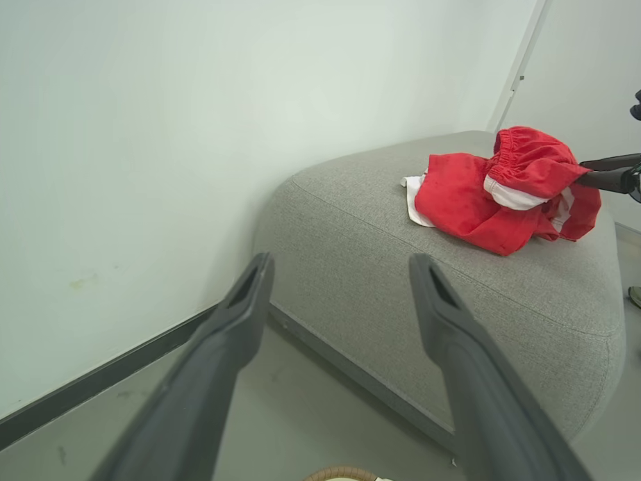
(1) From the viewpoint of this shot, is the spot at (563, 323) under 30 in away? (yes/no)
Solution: yes
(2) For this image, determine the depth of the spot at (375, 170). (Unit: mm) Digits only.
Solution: 582
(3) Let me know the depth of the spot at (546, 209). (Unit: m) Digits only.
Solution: 0.426
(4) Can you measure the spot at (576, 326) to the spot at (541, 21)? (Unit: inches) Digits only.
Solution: 56.9
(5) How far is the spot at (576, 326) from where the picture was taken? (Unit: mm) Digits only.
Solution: 360
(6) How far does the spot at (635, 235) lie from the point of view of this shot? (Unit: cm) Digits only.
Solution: 164.6
